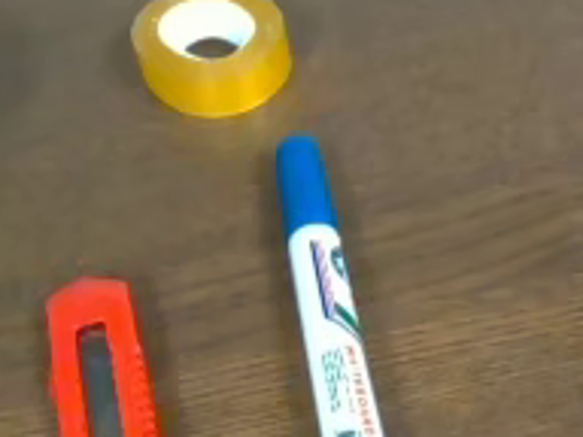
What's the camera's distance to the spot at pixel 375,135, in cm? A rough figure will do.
Around 32 centimetres.

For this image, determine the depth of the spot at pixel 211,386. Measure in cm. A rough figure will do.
It's roughly 27 centimetres from the lens.

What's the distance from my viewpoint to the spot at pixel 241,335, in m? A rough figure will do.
I'd say 0.28 metres.

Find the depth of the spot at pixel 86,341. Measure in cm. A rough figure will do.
The camera is 28 centimetres from the spot at pixel 86,341.

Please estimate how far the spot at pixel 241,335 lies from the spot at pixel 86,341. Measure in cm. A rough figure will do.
4 centimetres or so.

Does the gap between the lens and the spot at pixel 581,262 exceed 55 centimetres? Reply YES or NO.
NO

